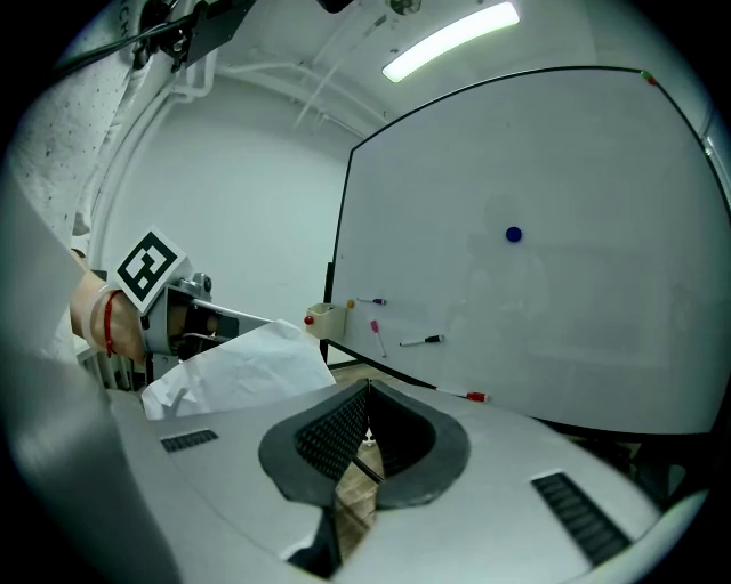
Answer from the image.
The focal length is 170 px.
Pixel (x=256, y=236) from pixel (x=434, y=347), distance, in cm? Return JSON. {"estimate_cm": 200.8}
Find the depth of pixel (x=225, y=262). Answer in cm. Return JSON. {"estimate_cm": 148.9}
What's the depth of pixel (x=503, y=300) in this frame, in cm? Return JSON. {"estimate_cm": 27.9}
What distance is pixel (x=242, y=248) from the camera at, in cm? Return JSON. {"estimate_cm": 157.8}
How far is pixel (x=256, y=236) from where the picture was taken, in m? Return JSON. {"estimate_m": 1.647}
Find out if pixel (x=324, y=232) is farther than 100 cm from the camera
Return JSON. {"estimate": true}
